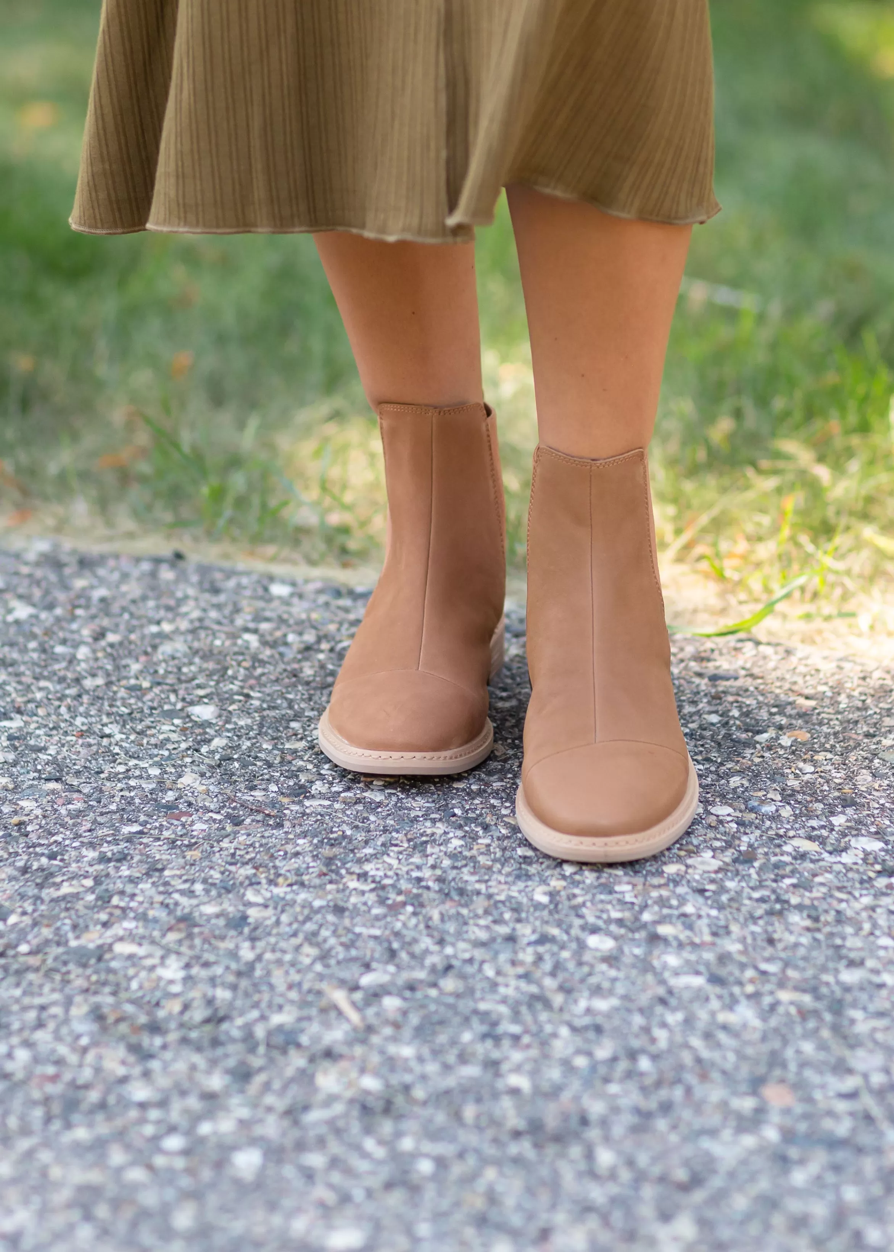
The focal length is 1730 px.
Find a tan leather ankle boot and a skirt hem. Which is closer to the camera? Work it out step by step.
Tan leather ankle boot: at (599, 669), depth ≈ 99.4 cm
Skirt hem: at (425, 239), depth ≈ 87.3 cm
Comparison: 87.3 < 99.4
Closer: skirt hem
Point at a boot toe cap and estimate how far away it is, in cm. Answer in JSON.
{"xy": [606, 788], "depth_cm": 95.6}
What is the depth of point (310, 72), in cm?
92.2
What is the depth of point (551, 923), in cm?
91.6
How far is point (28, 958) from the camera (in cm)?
89.5
